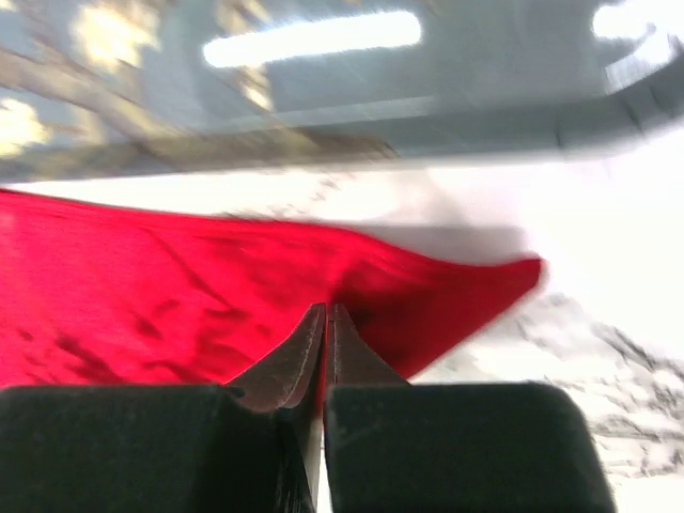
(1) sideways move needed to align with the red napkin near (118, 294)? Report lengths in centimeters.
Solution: left: 10.6
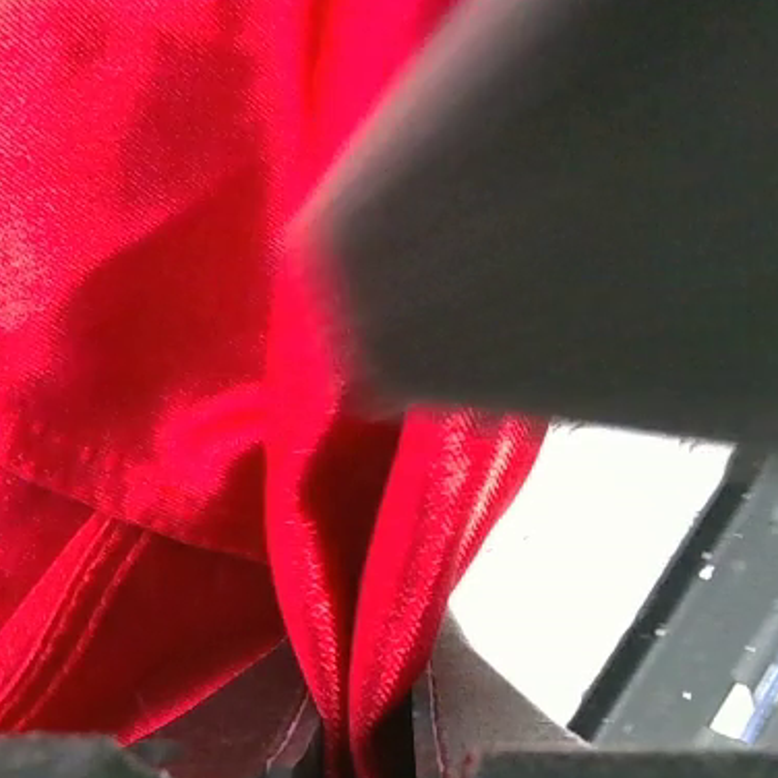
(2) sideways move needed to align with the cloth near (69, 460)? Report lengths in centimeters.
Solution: left: 4.5
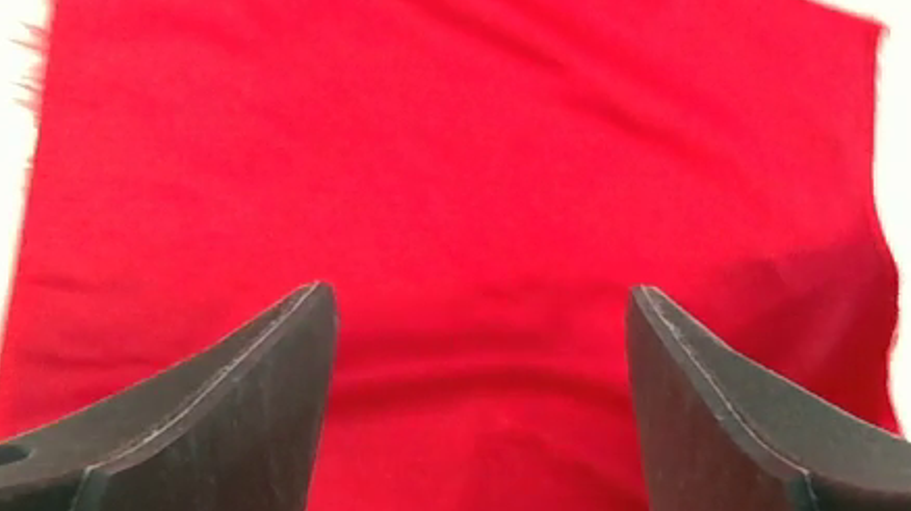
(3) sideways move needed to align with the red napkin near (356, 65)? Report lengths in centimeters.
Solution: left: 6.0
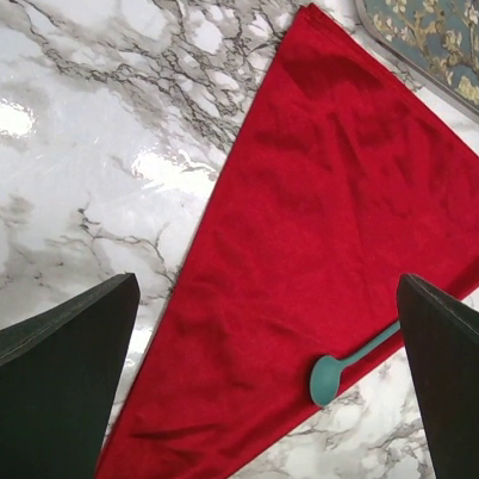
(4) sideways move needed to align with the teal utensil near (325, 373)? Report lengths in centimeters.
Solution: right: 4.1
